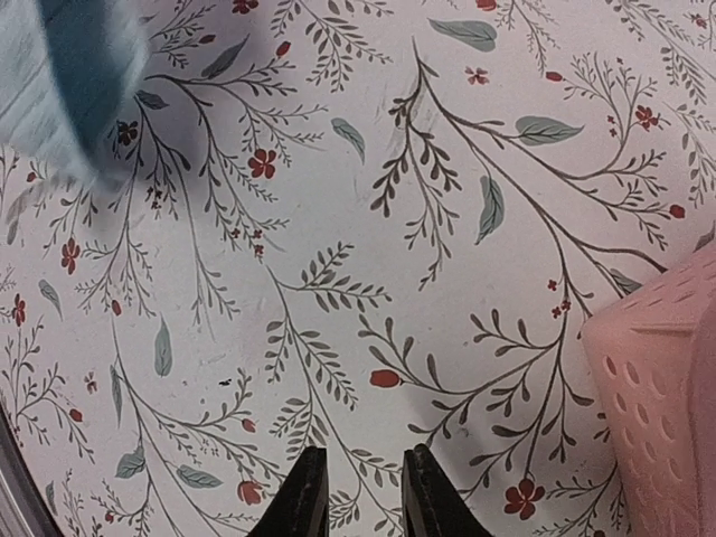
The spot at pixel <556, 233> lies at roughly 138 mm from the camera.
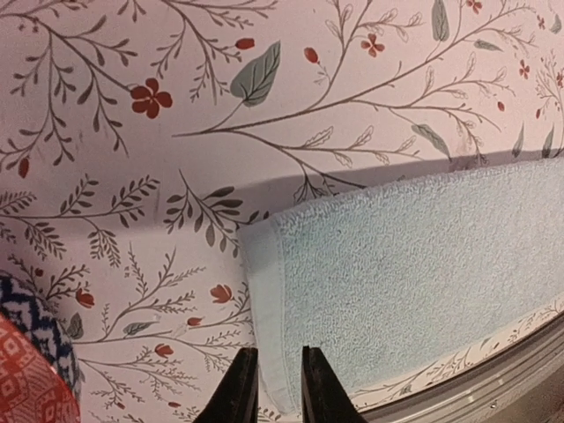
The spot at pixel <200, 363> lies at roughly 167 mm from the camera.
